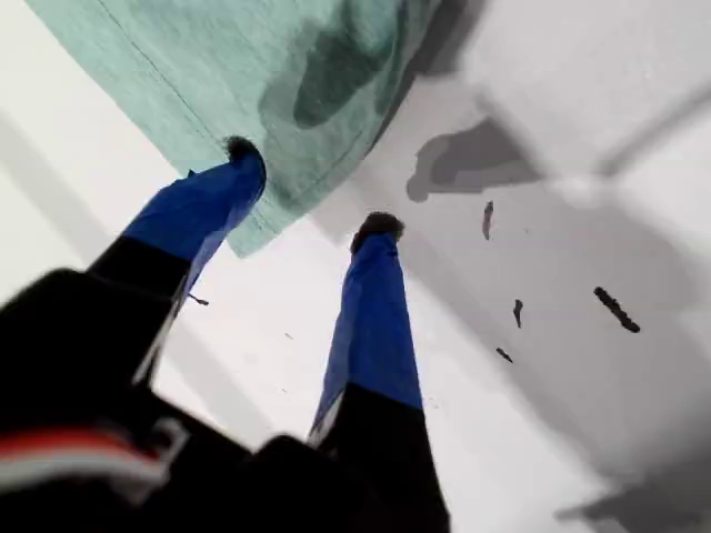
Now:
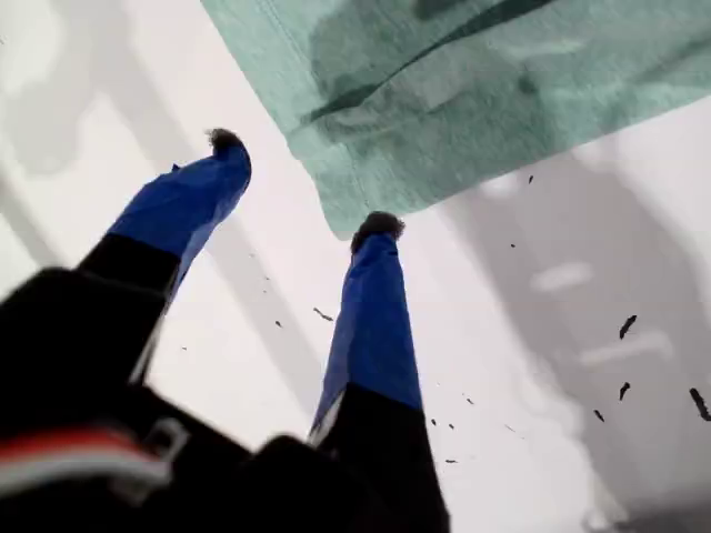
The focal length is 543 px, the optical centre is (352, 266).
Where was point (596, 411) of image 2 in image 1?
[499, 350]
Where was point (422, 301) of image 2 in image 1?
[275, 252]
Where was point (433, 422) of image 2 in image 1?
hidden
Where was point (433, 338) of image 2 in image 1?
[303, 297]
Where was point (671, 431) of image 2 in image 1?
[596, 356]
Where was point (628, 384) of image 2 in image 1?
[519, 302]
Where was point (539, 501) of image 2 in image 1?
[491, 493]
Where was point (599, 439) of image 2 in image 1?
[520, 388]
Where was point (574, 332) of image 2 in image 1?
[435, 245]
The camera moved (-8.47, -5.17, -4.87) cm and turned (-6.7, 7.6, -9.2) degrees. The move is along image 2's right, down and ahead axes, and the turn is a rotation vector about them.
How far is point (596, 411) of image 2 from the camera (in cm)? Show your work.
Same point in image 1: (499, 350)
Lens distortion: small
Corrected for the turn = (499, 350) rotated by (6.7, -7.6, 9.2) degrees = (413, 301)
Disparity in x = 413 - 596 = -183 px
Pixels from centre = 413 - 352 = 61 px
Depth = (focal length * move right - pixels from centre * move ahead) / disparity = (543 * (-8.47) - 61 * (-4.87)) / (-183) = (-4599.21 - (-297.07)) / (-183) = -4302.14 / (-183) = 23.5 cm
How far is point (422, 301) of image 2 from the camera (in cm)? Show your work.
Same point in image 1: (275, 252)
Lens distortion: small
Corrected for the turn = (275, 252) rotated by (6.7, -7.6, 9.2) degrees = (207, 168)
Disparity in x = 207 - 422 = -215 px
Pixels from centre = 207 - 352 = -145 px
Depth = (focal length * move right - pixels from centre * move ahead) / disparity = (543 * (-8.47) - (-145) * (-4.87)) / (-215) = (-4599.21 - 706.15) / (-215) = -5305.36 / (-215) = 24.7 cm
